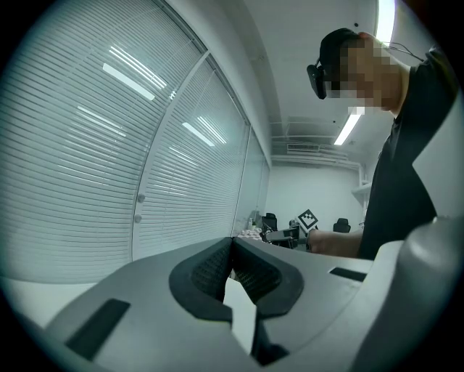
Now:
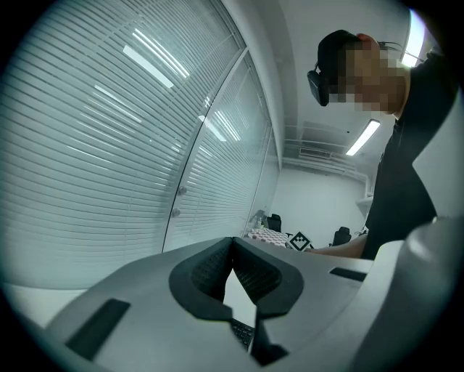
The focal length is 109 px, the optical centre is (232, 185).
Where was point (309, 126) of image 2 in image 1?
[293, 121]
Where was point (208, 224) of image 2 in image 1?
[180, 228]
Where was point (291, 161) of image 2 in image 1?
[280, 158]
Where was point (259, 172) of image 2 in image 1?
[240, 172]
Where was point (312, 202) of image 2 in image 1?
[306, 197]
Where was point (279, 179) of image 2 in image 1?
[270, 178]
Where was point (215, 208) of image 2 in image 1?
[186, 212]
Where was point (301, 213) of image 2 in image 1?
[296, 210]
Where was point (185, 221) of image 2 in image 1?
[151, 226]
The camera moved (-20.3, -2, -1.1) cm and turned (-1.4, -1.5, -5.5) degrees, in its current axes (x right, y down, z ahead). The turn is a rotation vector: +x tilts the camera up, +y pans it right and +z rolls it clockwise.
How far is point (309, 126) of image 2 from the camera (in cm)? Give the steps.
Match in image 1: (293, 121)
Lens distortion: too large to triangulate
Estimated depth: about 247.1 cm
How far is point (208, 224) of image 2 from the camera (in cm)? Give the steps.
Match in image 1: (180, 228)
Lens distortion: too large to triangulate
Estimated depth: about 71.1 cm
